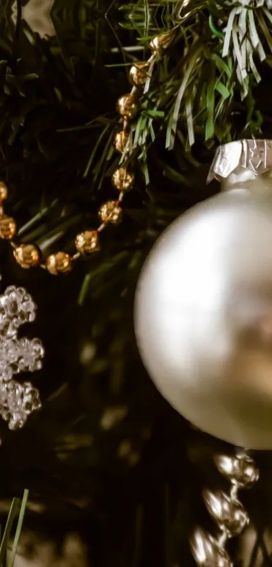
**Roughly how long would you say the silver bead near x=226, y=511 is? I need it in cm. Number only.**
1.2

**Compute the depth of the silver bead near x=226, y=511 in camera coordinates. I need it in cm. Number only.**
19.5

